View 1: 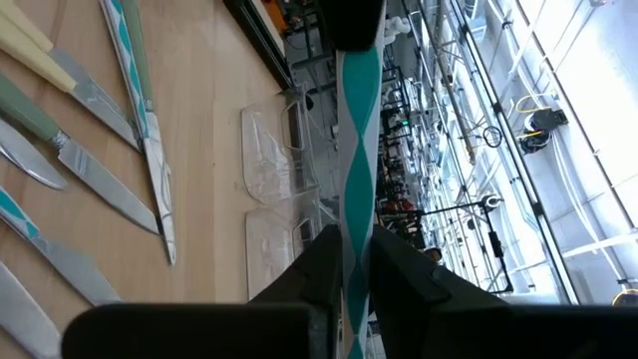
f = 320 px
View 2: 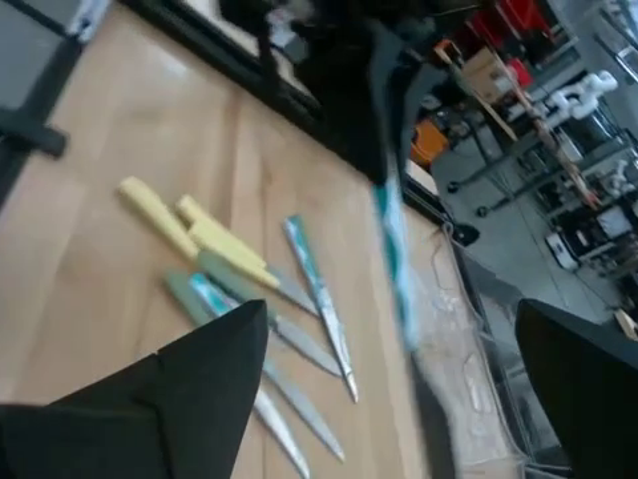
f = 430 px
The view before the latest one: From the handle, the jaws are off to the right as seen in the photo.
